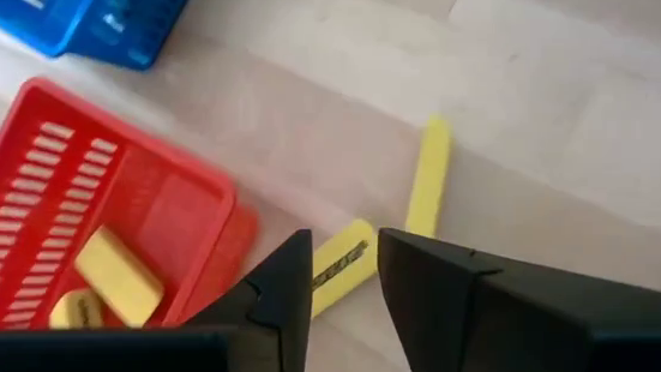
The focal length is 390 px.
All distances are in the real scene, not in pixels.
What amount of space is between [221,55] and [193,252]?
0.102 m

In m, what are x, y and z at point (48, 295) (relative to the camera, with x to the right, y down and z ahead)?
(-0.146, 0.057, 0.194)

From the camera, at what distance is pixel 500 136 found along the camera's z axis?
0.532ft

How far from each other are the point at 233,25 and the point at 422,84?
0.104 metres

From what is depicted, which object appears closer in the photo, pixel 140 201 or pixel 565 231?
pixel 565 231

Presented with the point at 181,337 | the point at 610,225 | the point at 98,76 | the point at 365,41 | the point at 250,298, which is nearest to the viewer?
the point at 181,337

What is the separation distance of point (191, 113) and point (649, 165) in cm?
20.0

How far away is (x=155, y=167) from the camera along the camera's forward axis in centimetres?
19.8

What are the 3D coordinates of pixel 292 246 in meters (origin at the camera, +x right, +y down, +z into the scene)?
(-0.009, 0.014, 0.091)

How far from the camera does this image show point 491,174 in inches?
6.34

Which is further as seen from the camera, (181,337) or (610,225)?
(610,225)

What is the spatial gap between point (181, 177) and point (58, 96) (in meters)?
0.064

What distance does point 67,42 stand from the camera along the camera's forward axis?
15.2 cm

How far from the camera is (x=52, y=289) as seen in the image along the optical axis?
0.638 ft

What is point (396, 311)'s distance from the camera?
0.305ft

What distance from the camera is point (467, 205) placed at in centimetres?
16.2

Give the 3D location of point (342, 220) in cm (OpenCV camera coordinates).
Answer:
(0.5, 1.5, 17.3)

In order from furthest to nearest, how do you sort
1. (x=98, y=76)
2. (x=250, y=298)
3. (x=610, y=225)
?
(x=98, y=76)
(x=610, y=225)
(x=250, y=298)

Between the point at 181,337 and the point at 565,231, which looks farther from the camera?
the point at 565,231

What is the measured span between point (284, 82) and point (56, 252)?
0.471 ft

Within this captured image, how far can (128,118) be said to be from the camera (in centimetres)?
20.9

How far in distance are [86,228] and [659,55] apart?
0.878ft

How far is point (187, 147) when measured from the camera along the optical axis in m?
0.198
